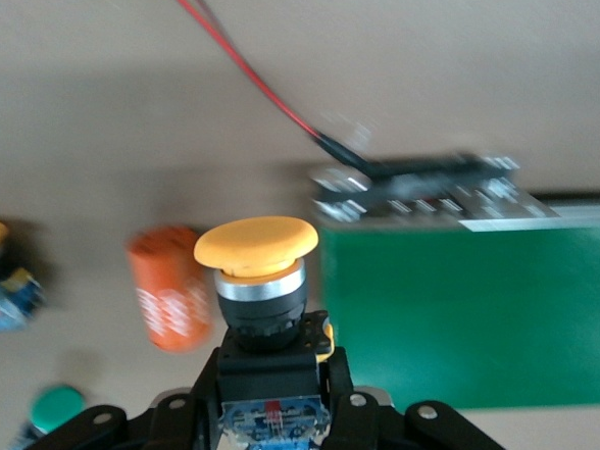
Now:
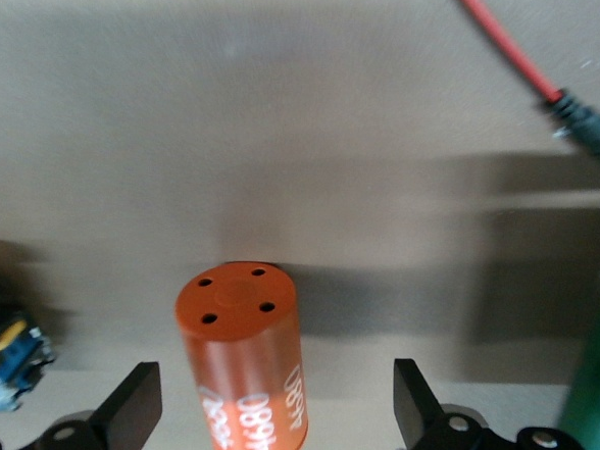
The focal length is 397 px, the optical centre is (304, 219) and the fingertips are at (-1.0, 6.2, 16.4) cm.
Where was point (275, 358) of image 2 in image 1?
[182, 270]
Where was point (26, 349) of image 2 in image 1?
[30, 291]
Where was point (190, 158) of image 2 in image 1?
[133, 166]
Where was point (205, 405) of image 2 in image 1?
[145, 304]
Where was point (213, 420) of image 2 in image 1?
[147, 310]
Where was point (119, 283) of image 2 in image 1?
[93, 243]
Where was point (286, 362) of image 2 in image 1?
[190, 275]
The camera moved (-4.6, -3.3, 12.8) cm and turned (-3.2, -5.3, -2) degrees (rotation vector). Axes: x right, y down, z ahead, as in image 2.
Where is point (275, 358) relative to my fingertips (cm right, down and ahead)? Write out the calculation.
In image 1: (182, 270)
Lens distortion: small
Without the rotation = (182, 270) rotated by (3.2, 5.3, 2) degrees = (220, 243)
Disparity in y = 243 - 358 = -115 px
Pixels from centre = 243 - 219 = 24 px
Depth = (focal length * move down - pixels from centre * move ahead) / disparity = (397 * (-3.3) - 24 * 12.8) / (-115) = (-1310.1 - 307.2) / (-115) = -1617.3 / (-115) = 14.1 cm
Right of the camera = (x - centre x) * depth / focal length = (275 - 304) * 14.1 / 397 = -1.0 cm
Down from the camera = (y - centre y) * depth / focal length = (358 - 219) * 14.1 / 397 = 4.9 cm
From the fingertips = (right, down, depth) - fingertips = (-1.0, 4.9, 14.1) - (-1.0, 6.2, 16.4) = (0.0, -1.3, -2.3) cm
Between the fingers? maybe
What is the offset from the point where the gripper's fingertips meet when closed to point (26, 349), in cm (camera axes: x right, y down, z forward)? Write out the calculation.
In image 1: (30, 291)
Lens distortion: small
Without the rotation = (30, 291) rotated by (3.2, 5.3, 2) degrees = (81, 257)
Disparity in y = 257 - 349 = -92 px
Pixels from centre = 257 - 219 = 38 px
Depth = (focal length * move down - pixels from centre * move ahead) / disparity = (397 * (-3.3) - 38 * 12.8) / (-92) = (-1310.1 - 486.4) / (-92) = -1796.5 / (-92) = 19.5 cm
Right of the camera ≈ -13.8 cm
Down from the camera ≈ 6.5 cm
From the fingertips = (right, down, depth) - fingertips = (-13.8, 6.5, 19.5) - (-1.0, 6.2, 16.4) = (-12.8, 0.3, 3.1) cm
Between the fingers? no
